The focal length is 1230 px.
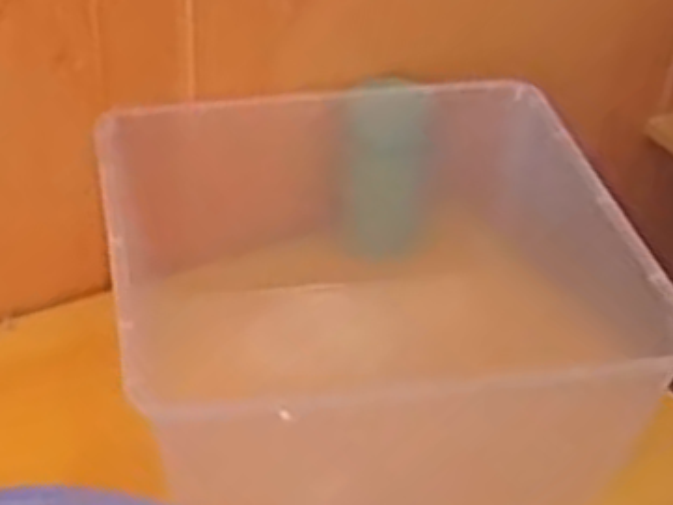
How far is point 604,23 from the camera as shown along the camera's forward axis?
1102mm

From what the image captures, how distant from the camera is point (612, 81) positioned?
1.149 metres

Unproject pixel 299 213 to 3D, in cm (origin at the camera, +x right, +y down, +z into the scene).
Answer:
(-2.7, -2.6, 86.7)

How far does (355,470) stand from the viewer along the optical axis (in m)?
0.672

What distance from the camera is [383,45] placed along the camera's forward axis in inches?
44.71

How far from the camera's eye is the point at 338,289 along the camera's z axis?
90.1 cm

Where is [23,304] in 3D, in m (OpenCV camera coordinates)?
(-0.216, 0.035, 0.831)

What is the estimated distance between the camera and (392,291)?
906mm

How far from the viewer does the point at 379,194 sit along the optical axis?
85.6 centimetres

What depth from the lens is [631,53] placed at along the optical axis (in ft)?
3.705

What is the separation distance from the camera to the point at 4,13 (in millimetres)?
726

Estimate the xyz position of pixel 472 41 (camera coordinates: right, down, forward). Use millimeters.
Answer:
(116, -182, 1132)
